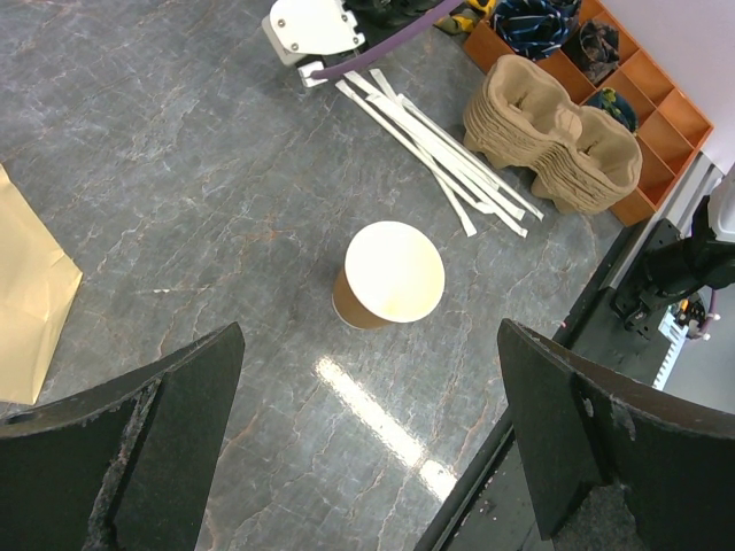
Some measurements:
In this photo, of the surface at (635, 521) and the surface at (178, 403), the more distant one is the surface at (178, 403).
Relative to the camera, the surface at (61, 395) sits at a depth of 0.34 meters.
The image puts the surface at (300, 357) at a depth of 0.41 meters.
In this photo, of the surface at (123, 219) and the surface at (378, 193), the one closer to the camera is the surface at (123, 219).
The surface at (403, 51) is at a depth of 0.59 meters.
